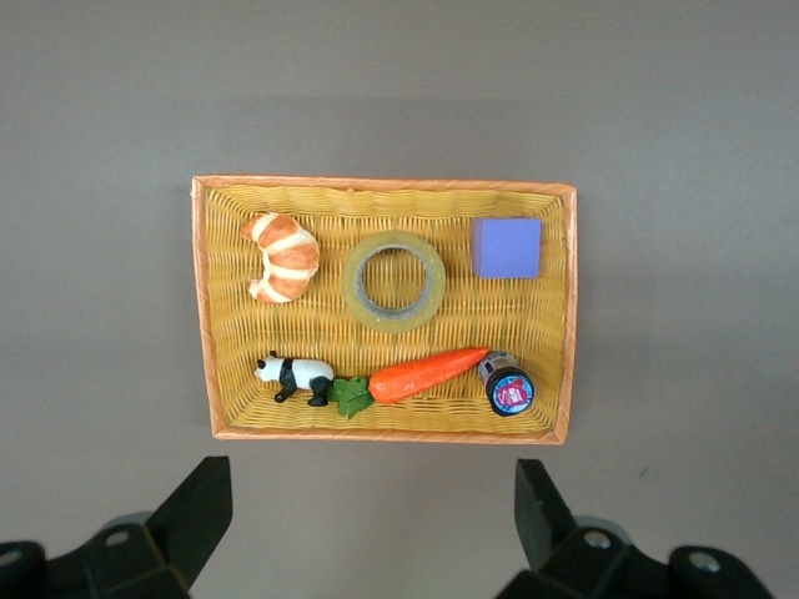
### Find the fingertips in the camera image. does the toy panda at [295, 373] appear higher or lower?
Higher

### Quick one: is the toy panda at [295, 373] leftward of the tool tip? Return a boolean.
True

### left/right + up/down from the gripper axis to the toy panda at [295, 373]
Left by 11.4 cm; down by 5.1 cm

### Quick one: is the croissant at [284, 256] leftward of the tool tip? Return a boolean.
True

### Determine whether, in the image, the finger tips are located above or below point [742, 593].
Above

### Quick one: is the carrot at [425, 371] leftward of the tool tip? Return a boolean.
False

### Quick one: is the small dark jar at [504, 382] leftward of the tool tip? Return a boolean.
False

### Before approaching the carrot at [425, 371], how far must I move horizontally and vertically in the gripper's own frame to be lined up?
Right by 3.5 cm; down by 4.9 cm

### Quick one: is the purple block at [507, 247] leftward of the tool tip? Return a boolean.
False

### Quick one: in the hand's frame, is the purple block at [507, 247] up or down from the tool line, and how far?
Up by 9.1 cm

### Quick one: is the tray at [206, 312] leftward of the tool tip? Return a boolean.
True

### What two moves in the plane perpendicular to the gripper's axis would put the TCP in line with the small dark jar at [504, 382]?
Right by 11.5 cm; down by 4.7 cm

